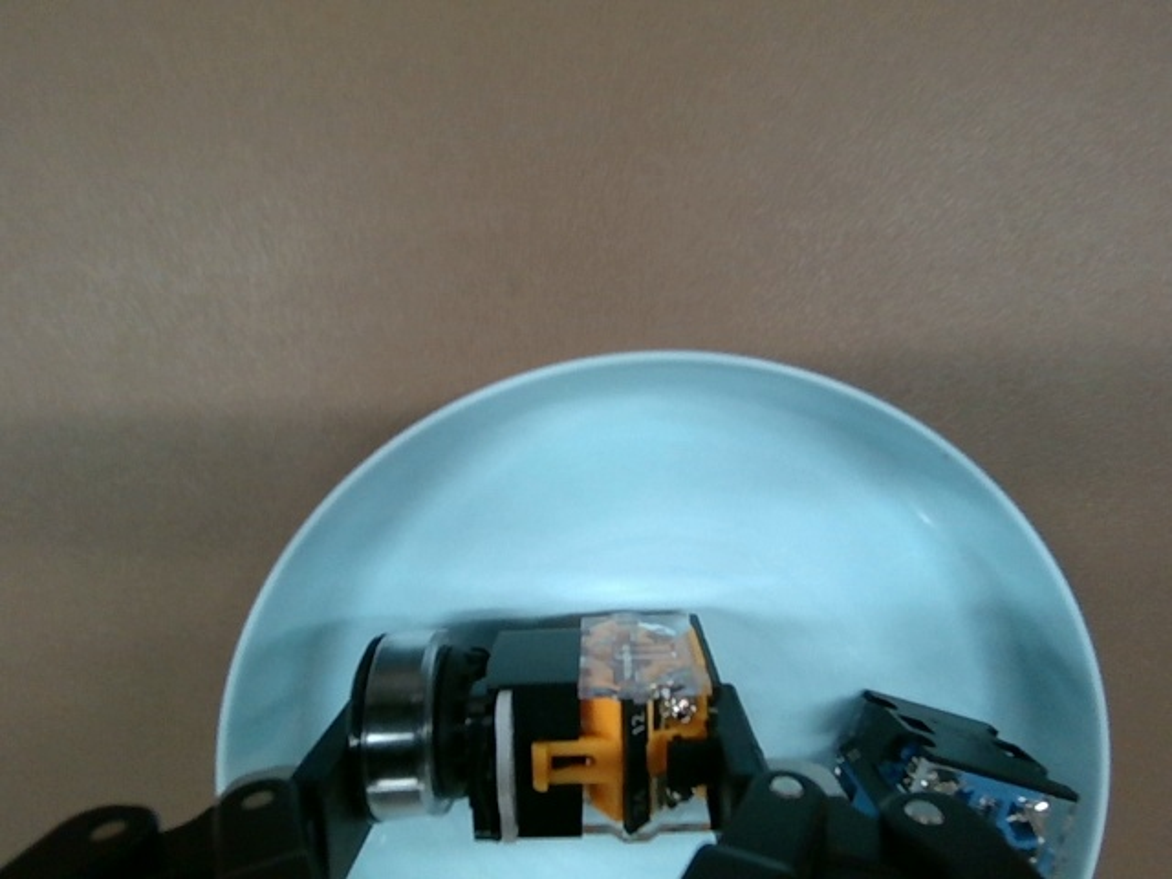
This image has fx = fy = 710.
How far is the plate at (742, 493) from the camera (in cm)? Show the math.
Real span: about 16.3 cm
Edges: (284, 552), (1087, 635)
Apparent span = sqrt((1087 - 284)^2 + (635 - 552)^2) = 807 px
Distance = focal length * real span / apparent span = 710 * 16.3 / 807 = 14.3 cm
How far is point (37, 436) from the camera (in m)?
0.158
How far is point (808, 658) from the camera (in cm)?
16.1
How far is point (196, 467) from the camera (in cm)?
15.9
